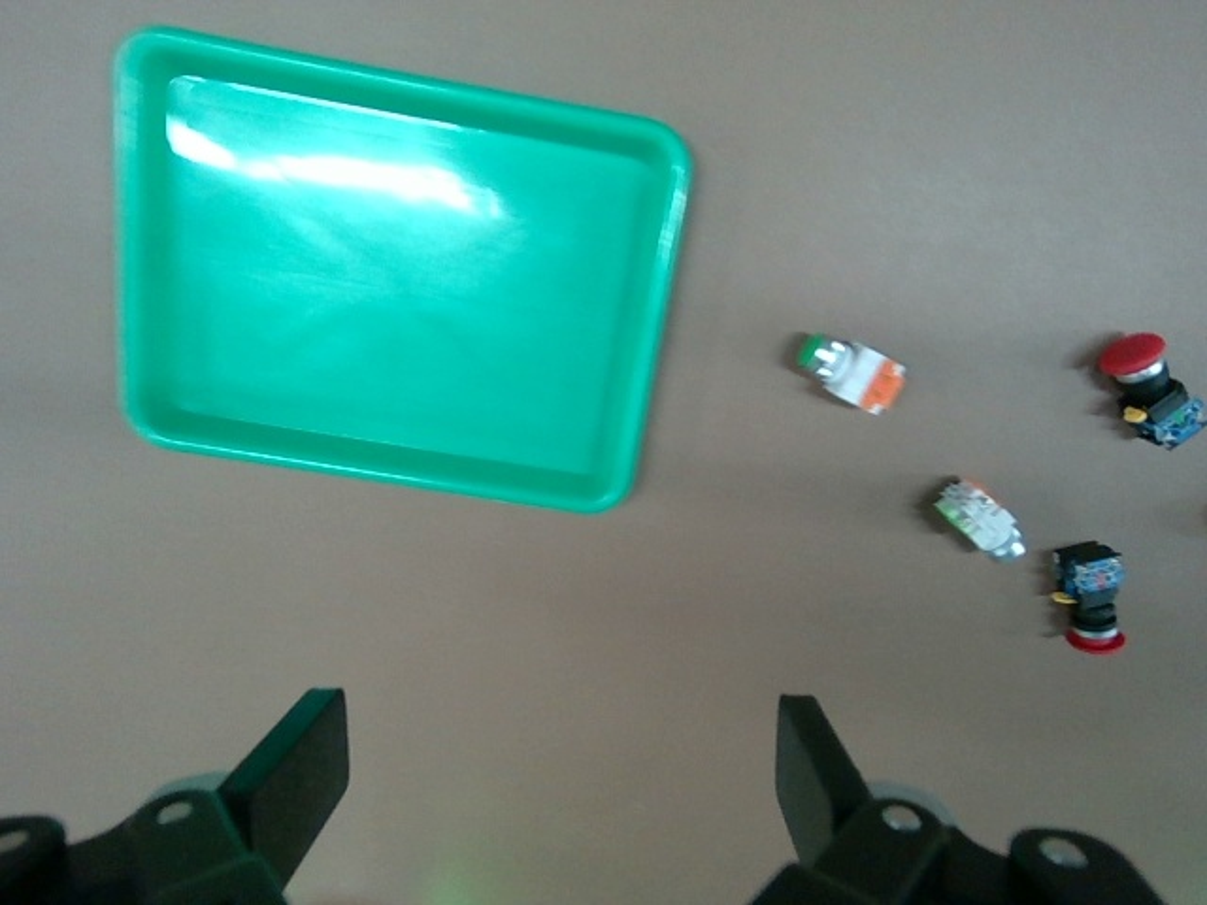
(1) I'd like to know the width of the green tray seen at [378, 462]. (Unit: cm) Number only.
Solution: 34.0
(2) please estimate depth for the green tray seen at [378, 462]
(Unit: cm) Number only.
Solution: 49.6
